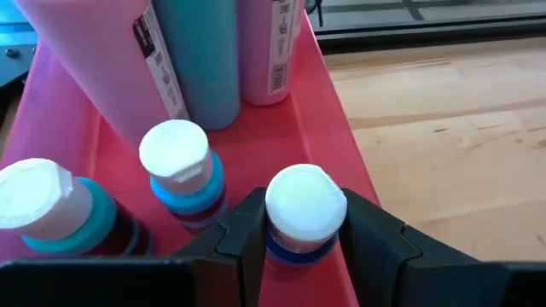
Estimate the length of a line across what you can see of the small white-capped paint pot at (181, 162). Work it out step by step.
Real size ≈ 3.2 cm
Opposite edges: (152, 190), (218, 157)
Apparent size = √((218 − 152)² + (190 − 157)²) = 74 px
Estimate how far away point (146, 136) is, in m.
0.11
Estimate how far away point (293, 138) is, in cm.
23.2
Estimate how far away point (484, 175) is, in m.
0.23
